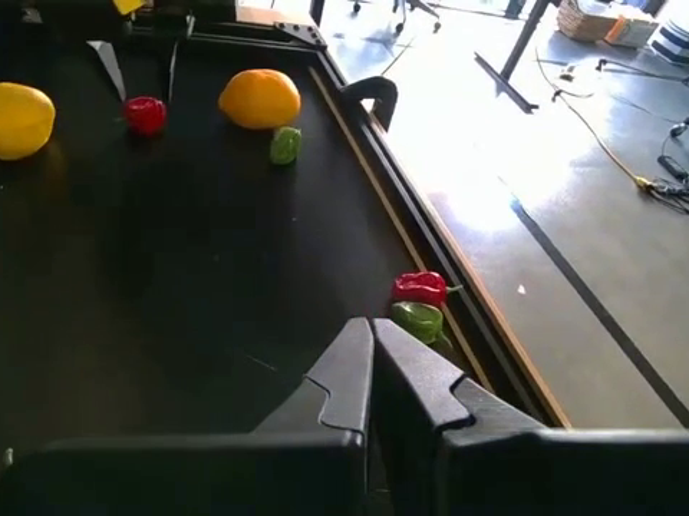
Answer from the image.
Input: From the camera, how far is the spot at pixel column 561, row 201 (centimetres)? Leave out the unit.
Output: 223.8
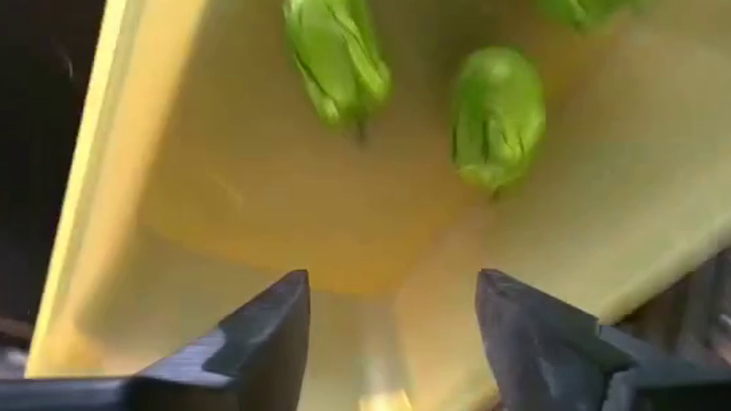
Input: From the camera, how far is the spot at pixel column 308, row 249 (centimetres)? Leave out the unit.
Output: 17.0
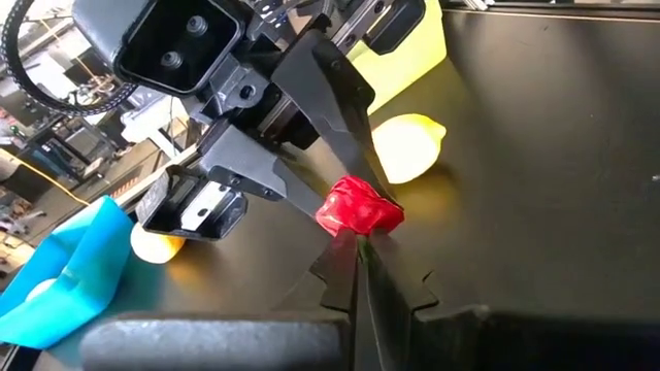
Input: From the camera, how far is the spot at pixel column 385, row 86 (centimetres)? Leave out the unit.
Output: 36.9
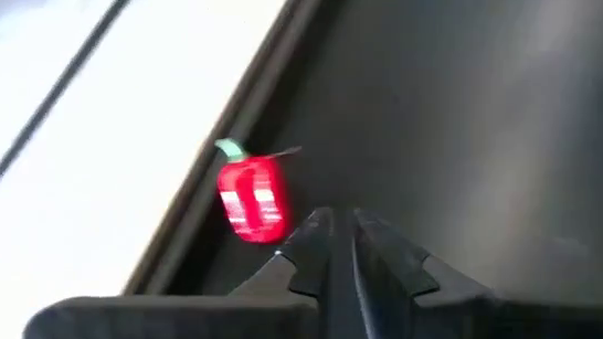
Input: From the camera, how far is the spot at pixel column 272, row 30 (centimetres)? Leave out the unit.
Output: 19.1
